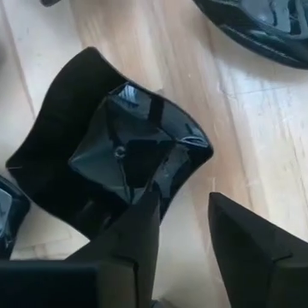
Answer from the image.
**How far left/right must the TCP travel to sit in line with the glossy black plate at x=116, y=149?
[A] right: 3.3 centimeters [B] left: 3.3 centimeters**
B

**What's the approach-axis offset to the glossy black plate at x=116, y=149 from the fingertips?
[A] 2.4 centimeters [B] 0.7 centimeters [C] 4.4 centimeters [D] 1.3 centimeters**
C

